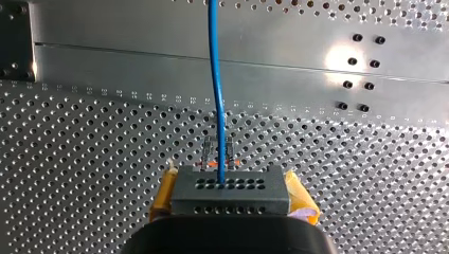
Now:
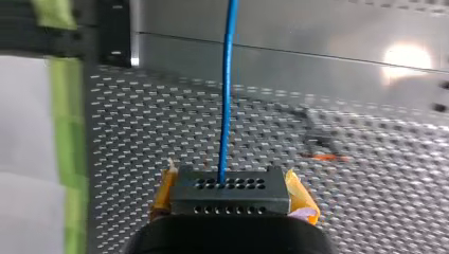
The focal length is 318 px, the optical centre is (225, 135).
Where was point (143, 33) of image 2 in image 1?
[41, 44]
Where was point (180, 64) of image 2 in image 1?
[87, 74]
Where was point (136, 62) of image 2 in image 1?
[38, 75]
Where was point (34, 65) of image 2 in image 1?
out of view
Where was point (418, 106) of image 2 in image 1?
[326, 105]
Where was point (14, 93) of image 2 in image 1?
out of view
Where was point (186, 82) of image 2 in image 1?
[96, 92]
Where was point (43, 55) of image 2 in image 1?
out of view
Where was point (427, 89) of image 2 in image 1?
[332, 89]
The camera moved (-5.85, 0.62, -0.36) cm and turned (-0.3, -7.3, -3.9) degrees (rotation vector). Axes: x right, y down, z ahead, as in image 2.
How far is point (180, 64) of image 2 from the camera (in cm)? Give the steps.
In image 1: (87, 74)
Lens distortion: small
With the camera's turn undone = (87, 74) rotated by (0.3, 7.3, 3.9) degrees = (137, 67)
Parallax in x = 137 − 180 = -43 px
Pixels from centre = 137 − 225 = -88 px
Depth = (focal length × move right − pixels from centre × move ahead) ÷ parallax = (318 × (-5.85) − (-88) × (-0.36)) ÷ (-43) = (-1860.3 − 31.68) ÷ (-43) = -1891.98 ÷ (-43) = 44.0 cm
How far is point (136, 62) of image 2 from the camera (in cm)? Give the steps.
In image 1: (38, 75)
Lens distortion: small
With the camera's turn undone = (38, 75) rotated by (0.3, 7.3, 3.9) degrees = (93, 67)
Parallax in x = 93 − 136 = -43 px
Pixels from centre = 93 − 225 = -132 px
Depth = (focal length × move right − pixels from centre × move ahead) ÷ parallax = (318 × (-5.85) − (-132) × (-0.36)) ÷ (-43) = (-1860.3 − 47.52) ÷ (-43) = -1907.82 ÷ (-43) = 44.4 cm
